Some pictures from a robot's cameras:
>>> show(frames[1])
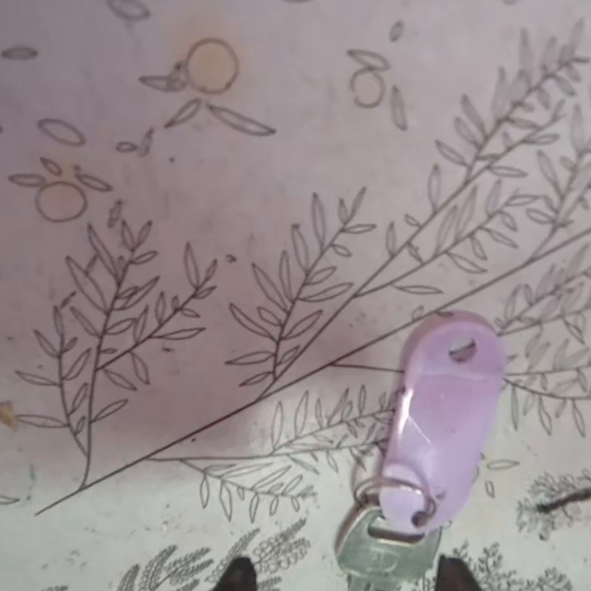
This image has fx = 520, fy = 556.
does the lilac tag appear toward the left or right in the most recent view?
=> Right.
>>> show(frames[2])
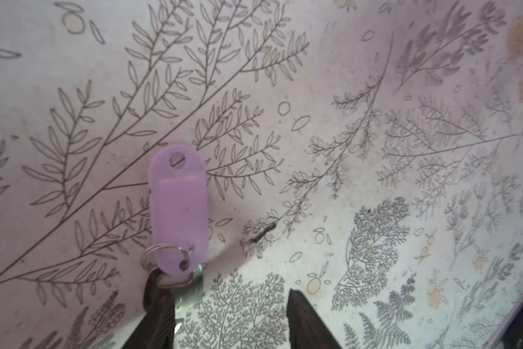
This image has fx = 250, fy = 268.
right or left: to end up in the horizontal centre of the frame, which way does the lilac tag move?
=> Right.
